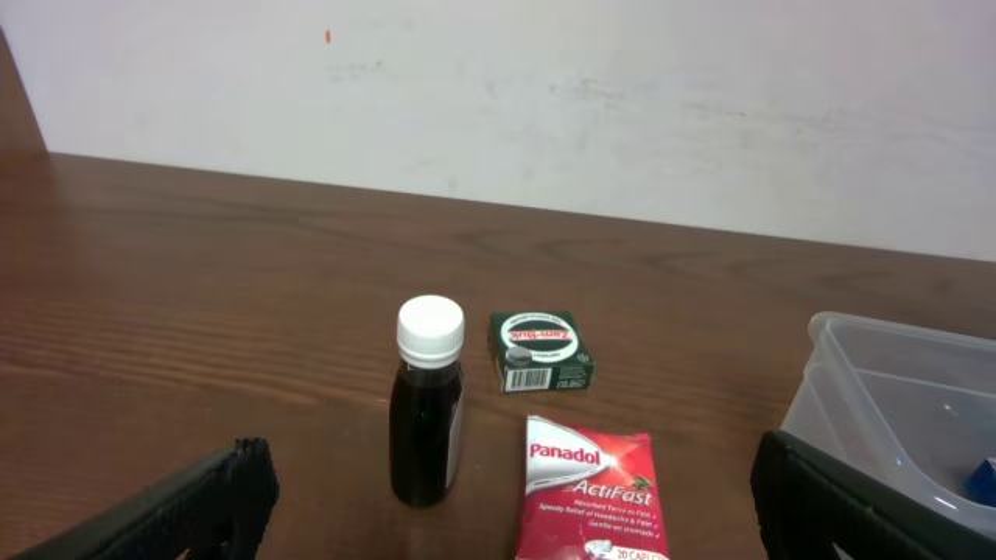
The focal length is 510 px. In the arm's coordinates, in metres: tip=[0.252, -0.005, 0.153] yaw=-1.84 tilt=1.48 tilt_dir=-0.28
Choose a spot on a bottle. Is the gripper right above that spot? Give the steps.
Bottle: at (427, 397)
Where the gripper would land: below the image
Gap right in the image ≈ -0.021 m
Gap up in the image ≈ 0.104 m
Image right, in the arm's axes = (cos(yaw), sin(yaw)) = (cos(-1.84), sin(-1.84)) = (-0.266, -0.964)
Image up, in the arm's axes = (-sin(yaw), cos(yaw)) = (0.964, -0.266)
Move = gap right · image right + gap up · image up = -0.021 · (-0.266, -0.964) + 0.104 · (0.964, -0.266) = (0.106, -0.007) m
Target = tip + move = (0.252, -0.005) + (0.106, -0.007) = (0.358, -0.012) m
Distance to move = √(0.106² + (-0.007)²) = 0.106 m
Lined up (within 0.02 m)? 0.106 ≥ 0.02, so no
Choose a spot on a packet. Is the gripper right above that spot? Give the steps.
Packet: at (593, 520)
Where the gripper would land: below the image
Gap right in the image ≈ 0.061 m
Gap up in the image ≈ 0.078 m
Image right, in the arm's axes = (cos(yaw), sin(yaw)) = (cos(-1.84), sin(-1.84)) = (-0.266, -0.964)
Image up, in the arm's axes = (-sin(yaw), cos(yaw)) = (0.964, -0.266)
Move = gap right · image right + gap up · image up = 0.061 · (-0.266, -0.964) + 0.078 · (0.964, -0.266) = (0.059, -0.080) m
Target = tip + move = (0.252, -0.005) + (0.059, -0.080) = (0.311, -0.085) m
Distance to move = √(0.059² + (-0.080)²) = 0.099 m
Lined up (within 0.02 m)? 0.099 ≥ 0.02, so no
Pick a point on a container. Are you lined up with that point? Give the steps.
Container: at (918, 383)
Where the gripper would land: below the image
Gap right in the image ≈ 0.270 m
Gap up in the image ≈ 0.167 m
Image right, in the arm's axes = (cos(yaw), sin(yaw)) = (cos(-1.84), sin(-1.84)) = (-0.266, -0.964)
Image up, in the arm's axes = (-sin(yaw), cos(yaw)) = (0.964, -0.266)
Move = gap right · image right + gap up · image up = 0.270 · (-0.266, -0.964) + 0.167 · (0.964, -0.266) = (0.089, -0.305) m
Target = tip + move = (0.252, -0.005) + (0.089, -0.305) = (0.341, -0.310) m
Distance to move = √(0.089² + (-0.305)²) = 0.318 m
Lined up (within 0.02 m)? 0.318 ≥ 0.02, so no
